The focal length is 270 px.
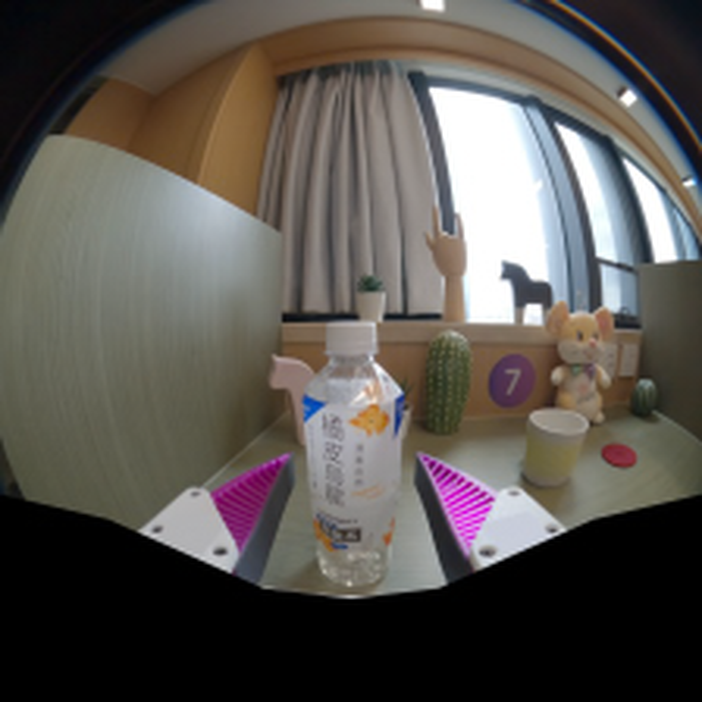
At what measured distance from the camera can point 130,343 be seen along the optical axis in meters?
0.200

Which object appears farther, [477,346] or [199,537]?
[477,346]

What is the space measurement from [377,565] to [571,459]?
0.896ft

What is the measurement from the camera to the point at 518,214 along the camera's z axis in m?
0.995

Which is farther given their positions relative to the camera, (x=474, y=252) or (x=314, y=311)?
(x=474, y=252)

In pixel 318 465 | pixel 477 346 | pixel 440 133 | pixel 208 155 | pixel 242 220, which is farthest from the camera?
pixel 440 133

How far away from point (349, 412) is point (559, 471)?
0.313 metres

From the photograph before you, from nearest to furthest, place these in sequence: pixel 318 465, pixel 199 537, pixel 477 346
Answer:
1. pixel 199 537
2. pixel 318 465
3. pixel 477 346

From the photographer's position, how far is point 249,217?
1.345 feet

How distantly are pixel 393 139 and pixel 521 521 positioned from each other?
1097mm

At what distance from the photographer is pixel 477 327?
0.509m

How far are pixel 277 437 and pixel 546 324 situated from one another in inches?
22.26

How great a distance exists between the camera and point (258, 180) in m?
0.880

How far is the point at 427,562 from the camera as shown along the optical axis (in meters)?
0.190

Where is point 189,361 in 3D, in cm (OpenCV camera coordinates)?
(-20.3, 1.5, 30.1)

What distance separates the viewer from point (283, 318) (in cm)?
86.0

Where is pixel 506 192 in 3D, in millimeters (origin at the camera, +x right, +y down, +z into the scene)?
(733, -748, 984)

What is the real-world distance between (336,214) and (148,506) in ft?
2.838

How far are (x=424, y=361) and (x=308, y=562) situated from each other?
0.429 metres

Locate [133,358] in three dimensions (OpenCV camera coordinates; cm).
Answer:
(-21.6, 0.9, 20.5)

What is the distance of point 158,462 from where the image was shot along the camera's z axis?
0.749 feet

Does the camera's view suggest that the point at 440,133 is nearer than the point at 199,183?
No

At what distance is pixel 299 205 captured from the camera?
80.0cm
